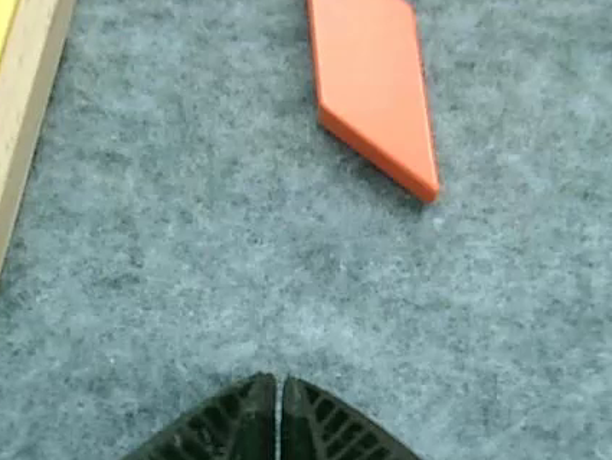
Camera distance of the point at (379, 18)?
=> 16.1 cm, roughly.
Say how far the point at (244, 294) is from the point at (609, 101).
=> I get 10.1 cm.
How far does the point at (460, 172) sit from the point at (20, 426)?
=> ~11.6 cm
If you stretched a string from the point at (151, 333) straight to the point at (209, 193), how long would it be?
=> Just about 3.6 cm.
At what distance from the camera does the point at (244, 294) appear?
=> Roughly 14.9 cm from the viewpoint.
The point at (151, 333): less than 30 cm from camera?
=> Yes.
